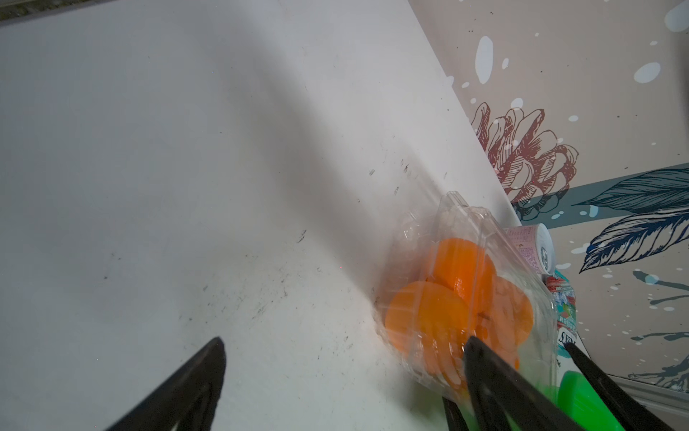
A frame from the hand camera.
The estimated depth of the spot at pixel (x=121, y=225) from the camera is 5.3 in.
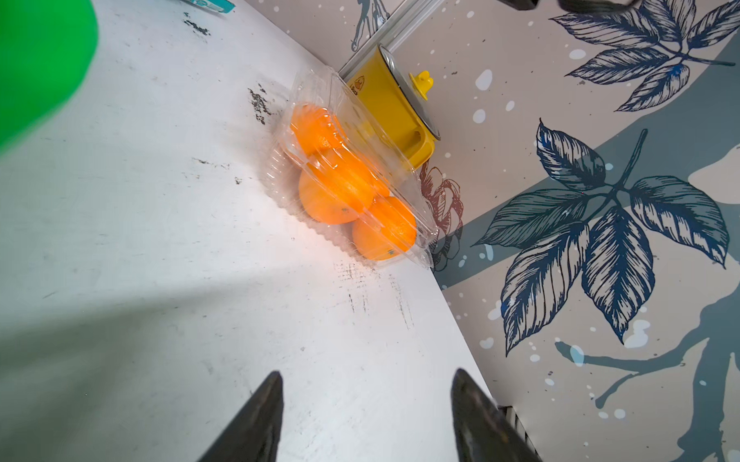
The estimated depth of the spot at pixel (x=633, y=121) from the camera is 15.5 in.
